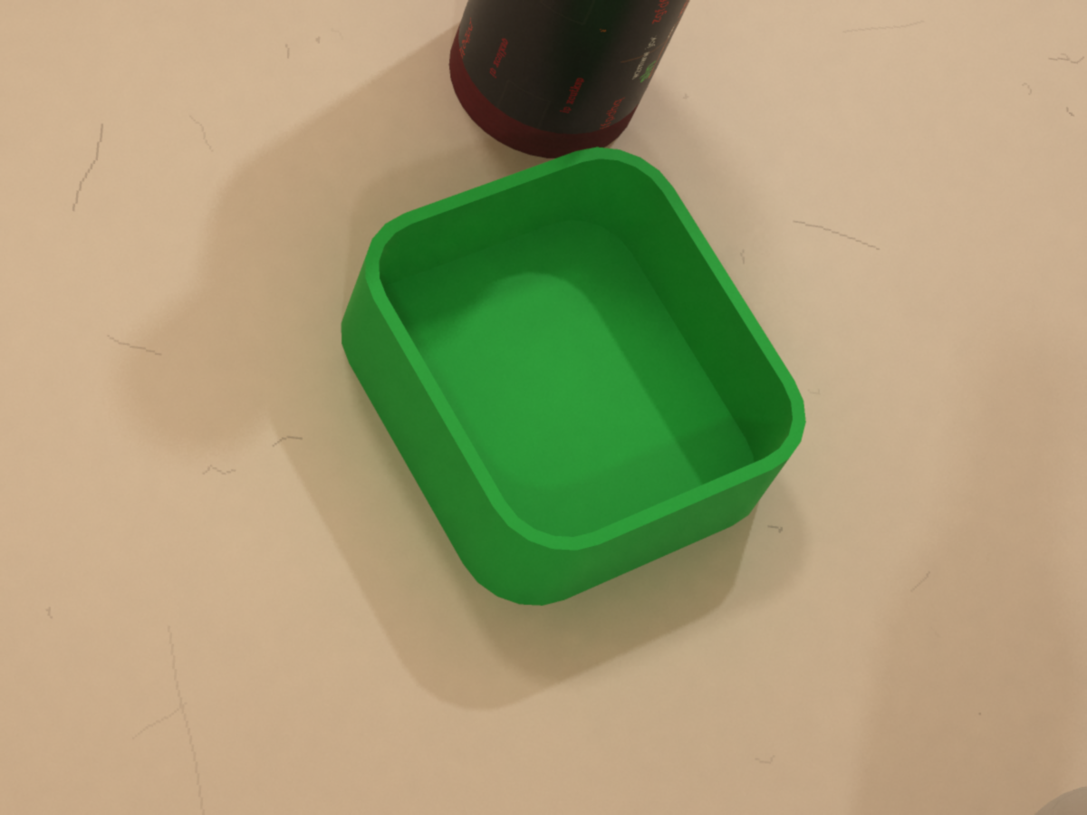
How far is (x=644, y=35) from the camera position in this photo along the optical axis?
0.843m

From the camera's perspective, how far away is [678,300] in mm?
867

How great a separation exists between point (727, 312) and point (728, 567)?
7.8 centimetres

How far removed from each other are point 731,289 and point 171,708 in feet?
0.698

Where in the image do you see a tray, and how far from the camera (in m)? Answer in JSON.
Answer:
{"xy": [569, 374], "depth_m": 0.857}

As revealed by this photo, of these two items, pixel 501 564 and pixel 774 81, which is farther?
pixel 774 81

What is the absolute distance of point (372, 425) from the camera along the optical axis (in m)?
0.835

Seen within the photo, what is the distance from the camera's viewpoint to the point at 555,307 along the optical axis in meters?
0.867

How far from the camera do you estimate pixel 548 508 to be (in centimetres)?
83.3

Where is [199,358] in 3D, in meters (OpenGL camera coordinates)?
(-0.104, 0.015, -0.831)

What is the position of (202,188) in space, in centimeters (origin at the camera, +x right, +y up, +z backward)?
(-10.6, 6.8, -85.9)

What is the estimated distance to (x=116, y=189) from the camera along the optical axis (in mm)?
851

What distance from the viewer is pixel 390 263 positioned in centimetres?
84.1

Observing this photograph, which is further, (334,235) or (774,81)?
(774,81)

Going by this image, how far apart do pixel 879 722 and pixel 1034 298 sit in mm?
170

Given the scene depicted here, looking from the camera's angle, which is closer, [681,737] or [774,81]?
[681,737]

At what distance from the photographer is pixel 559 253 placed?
0.877m
